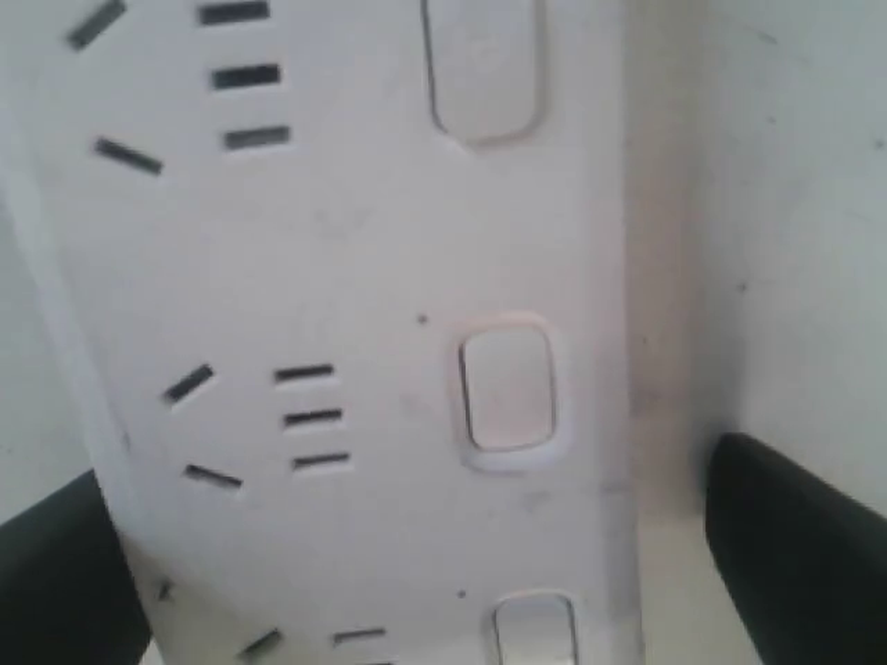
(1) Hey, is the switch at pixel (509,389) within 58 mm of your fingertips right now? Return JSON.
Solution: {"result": true}
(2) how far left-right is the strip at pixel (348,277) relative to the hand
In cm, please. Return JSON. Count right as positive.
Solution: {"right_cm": -1.3}
